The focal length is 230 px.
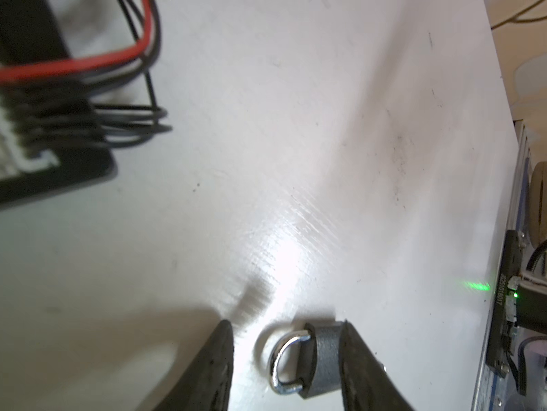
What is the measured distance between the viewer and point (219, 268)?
0.318 feet

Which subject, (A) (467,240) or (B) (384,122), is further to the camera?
(A) (467,240)

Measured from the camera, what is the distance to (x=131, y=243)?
0.264 feet

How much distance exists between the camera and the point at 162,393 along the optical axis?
8.6 cm

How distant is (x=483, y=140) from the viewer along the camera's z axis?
0.278 metres

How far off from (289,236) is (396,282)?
0.108m

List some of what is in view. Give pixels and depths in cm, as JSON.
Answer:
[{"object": "black plate", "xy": [506, 256], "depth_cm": 32.9}, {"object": "black padlock", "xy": [317, 359], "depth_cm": 11.2}, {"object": "tabletop", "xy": [314, 142], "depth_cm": 12.3}]

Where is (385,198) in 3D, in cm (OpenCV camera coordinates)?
(8.1, -0.5, 16.0)

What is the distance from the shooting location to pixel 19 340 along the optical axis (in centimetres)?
6.7

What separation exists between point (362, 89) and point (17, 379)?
189 millimetres

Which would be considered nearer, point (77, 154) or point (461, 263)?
point (77, 154)

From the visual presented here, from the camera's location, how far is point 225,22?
0.096 m

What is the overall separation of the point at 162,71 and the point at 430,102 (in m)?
0.216

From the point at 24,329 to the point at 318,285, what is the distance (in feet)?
0.368

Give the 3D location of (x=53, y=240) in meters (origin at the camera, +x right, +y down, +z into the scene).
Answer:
(-0.064, 0.010, 0.071)

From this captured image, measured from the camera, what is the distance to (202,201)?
0.092 meters

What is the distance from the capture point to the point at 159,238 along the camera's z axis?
85mm

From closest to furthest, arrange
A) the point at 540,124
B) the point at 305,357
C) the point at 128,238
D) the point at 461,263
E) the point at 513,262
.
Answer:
the point at 128,238 → the point at 305,357 → the point at 461,263 → the point at 513,262 → the point at 540,124
